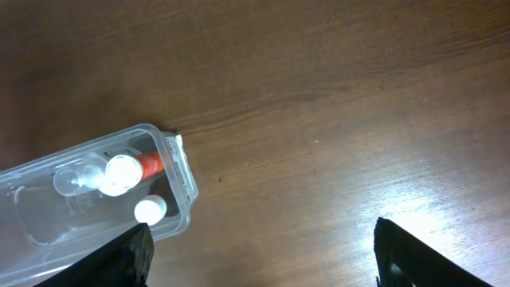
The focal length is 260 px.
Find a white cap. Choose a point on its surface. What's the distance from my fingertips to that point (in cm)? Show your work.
Where the fingertips would meet: at (252, 237), depth: about 9.5 cm
White cap: at (151, 206), depth: about 28.4 cm
Forward = object depth - fingertip depth = 28.4 - 9.5 = 18.9 cm
Right of the fingertips: about -11.1 cm
Down from the fingertips: about 3.6 cm
Straight-line distance = sqrt(forward^2 + right^2 + down^2) = sqrt(18.9^2 + (-11.1)^2 + 3.6^2) = 22.2 cm
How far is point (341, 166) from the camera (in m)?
0.381
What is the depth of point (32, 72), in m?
0.394
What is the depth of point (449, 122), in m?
0.369
